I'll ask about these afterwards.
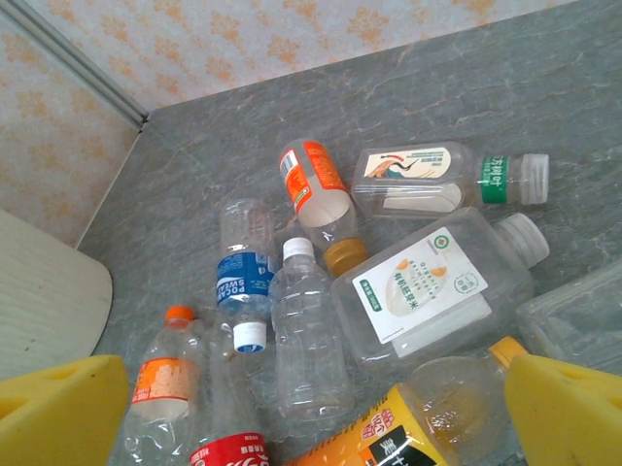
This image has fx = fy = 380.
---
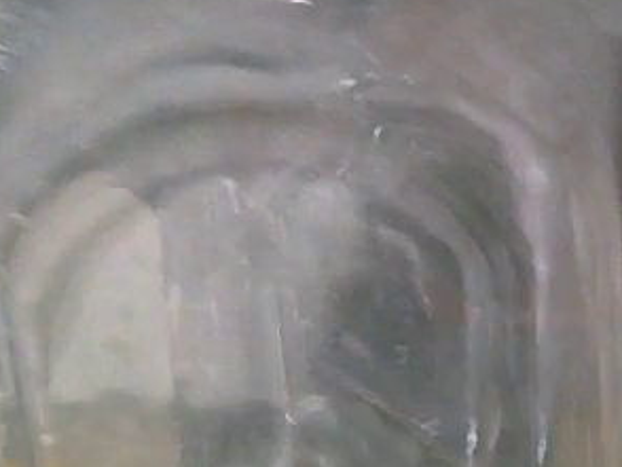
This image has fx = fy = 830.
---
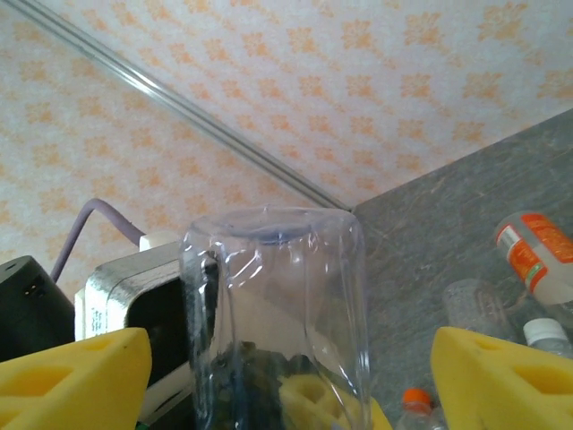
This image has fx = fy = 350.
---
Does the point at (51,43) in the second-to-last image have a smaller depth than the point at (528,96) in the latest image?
yes

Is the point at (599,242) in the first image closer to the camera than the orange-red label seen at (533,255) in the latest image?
yes

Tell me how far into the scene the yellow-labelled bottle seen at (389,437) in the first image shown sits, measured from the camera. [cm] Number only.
23.8

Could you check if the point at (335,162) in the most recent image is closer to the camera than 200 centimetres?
yes

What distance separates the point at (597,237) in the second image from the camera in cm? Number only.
10.7

